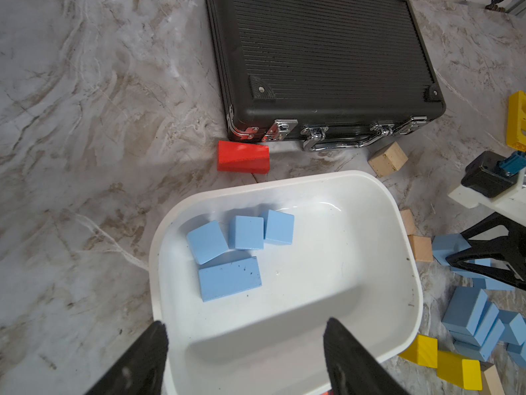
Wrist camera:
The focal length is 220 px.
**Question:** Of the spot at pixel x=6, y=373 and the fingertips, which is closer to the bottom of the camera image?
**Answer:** the spot at pixel x=6, y=373

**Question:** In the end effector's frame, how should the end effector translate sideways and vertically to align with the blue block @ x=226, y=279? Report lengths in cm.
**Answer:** left by 1.9 cm, down by 7.3 cm

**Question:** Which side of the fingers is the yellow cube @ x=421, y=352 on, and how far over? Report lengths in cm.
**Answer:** right by 19.7 cm

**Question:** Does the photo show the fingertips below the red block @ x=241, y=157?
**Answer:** yes

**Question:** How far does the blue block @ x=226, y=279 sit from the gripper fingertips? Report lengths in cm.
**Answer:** 12.5 cm

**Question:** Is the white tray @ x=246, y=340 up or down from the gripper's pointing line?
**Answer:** down

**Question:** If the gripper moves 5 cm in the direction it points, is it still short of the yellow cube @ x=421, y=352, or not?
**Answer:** yes

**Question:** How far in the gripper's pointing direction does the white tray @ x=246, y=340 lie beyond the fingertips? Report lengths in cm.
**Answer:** 8.0 cm

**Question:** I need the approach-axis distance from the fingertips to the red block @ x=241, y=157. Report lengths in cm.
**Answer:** 18.1 cm

